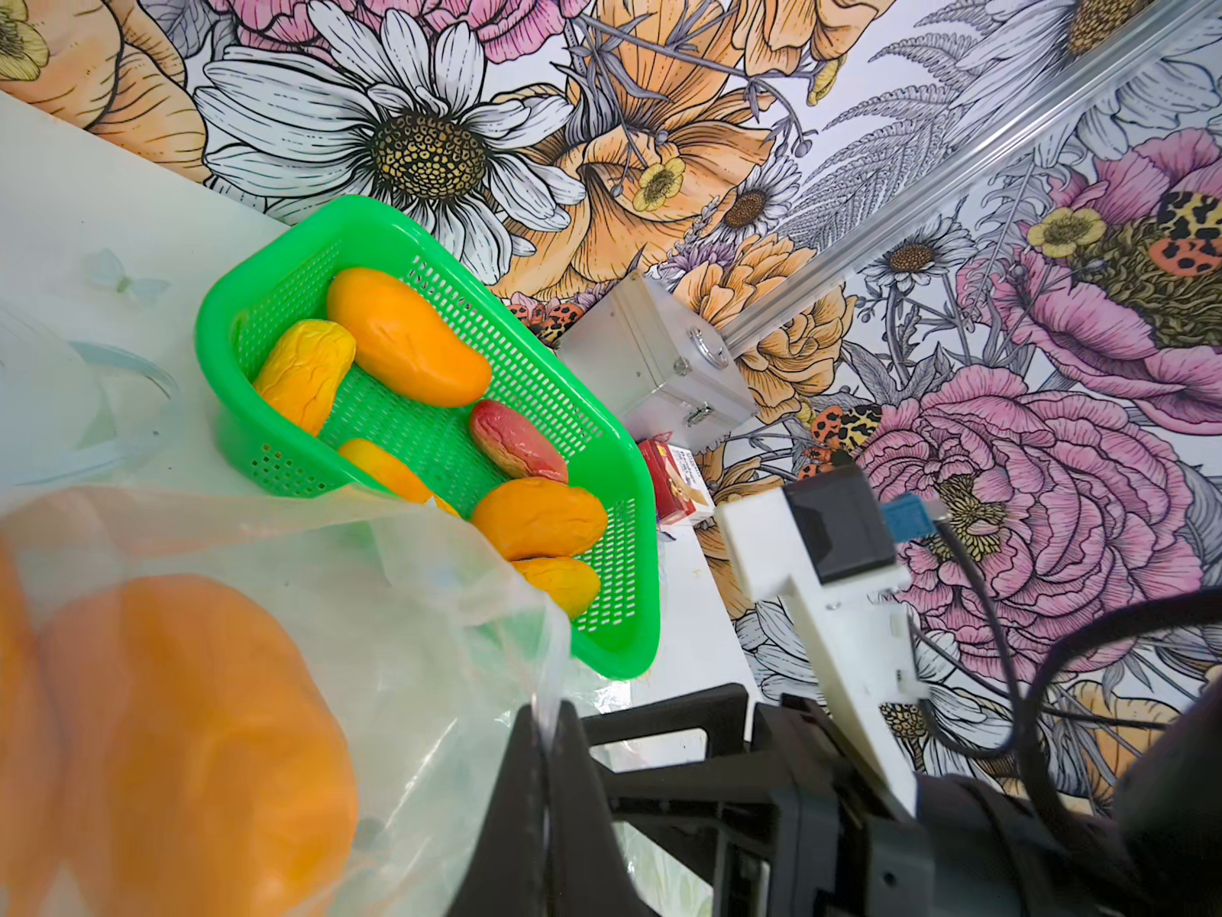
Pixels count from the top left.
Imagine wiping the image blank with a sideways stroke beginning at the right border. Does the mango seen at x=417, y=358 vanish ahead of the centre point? no
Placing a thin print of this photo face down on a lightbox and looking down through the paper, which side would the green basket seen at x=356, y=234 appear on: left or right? right
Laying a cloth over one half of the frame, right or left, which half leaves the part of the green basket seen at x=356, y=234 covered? left
